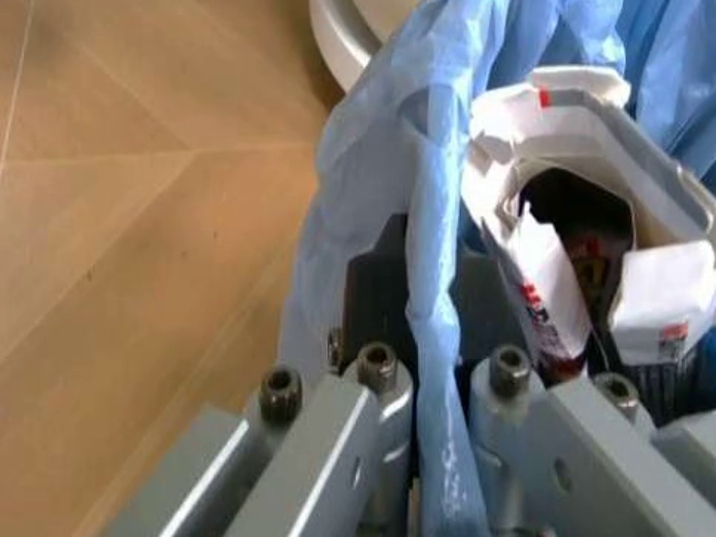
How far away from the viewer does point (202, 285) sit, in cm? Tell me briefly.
The range from the camera to point (202, 285) is 49.6 centimetres.
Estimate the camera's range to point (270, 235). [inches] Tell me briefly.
From the lens, point (270, 235) is about 20.9 inches away.
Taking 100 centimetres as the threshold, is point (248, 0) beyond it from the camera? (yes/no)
no
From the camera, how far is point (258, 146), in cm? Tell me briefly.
Measured from the camera, point (258, 146) is 57.7 centimetres away.
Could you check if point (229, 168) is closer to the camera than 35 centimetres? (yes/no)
no
